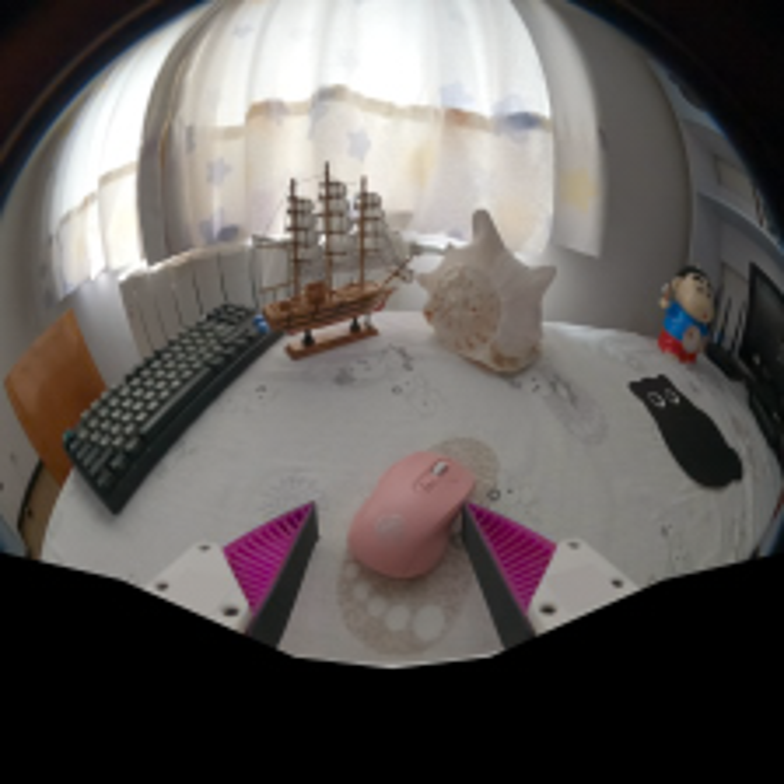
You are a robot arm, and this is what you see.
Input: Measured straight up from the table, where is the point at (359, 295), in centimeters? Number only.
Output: 6.7
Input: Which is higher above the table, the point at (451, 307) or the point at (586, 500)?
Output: point at (451, 307)
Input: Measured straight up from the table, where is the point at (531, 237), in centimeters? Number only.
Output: 14.6
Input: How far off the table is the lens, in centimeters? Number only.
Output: 19.6
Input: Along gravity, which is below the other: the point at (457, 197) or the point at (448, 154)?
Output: point at (457, 197)
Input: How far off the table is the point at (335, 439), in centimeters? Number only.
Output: 0.0
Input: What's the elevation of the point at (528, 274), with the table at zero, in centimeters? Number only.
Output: 12.0
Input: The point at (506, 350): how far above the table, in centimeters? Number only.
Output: 2.5
